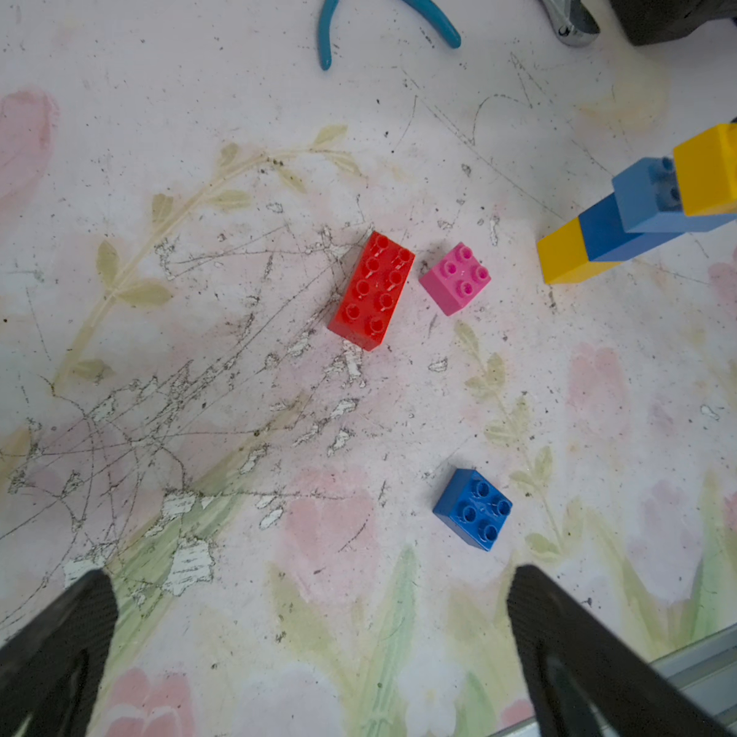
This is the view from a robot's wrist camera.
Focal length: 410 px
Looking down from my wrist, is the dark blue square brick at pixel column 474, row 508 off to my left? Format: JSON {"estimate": false}
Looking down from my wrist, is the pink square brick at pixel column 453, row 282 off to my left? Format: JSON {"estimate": false}
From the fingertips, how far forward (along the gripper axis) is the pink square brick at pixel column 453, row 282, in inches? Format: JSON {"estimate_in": 7.8}
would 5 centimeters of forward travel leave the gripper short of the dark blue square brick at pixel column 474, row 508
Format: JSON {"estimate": true}
